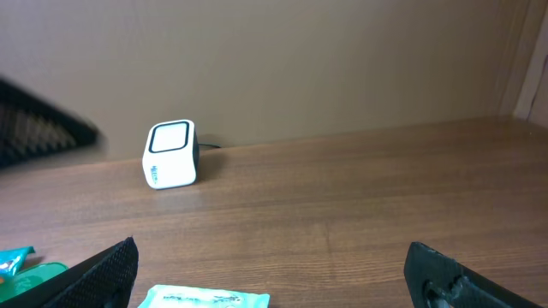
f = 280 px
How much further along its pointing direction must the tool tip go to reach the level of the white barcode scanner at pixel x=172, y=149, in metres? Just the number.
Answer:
0.379
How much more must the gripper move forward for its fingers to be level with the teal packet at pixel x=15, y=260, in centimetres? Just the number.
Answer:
18.9
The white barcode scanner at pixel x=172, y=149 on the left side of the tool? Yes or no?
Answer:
Yes
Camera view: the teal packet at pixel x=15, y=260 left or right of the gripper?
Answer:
left
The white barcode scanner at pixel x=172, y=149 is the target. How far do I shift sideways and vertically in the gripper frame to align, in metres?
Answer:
0.179 left; 0.128 down
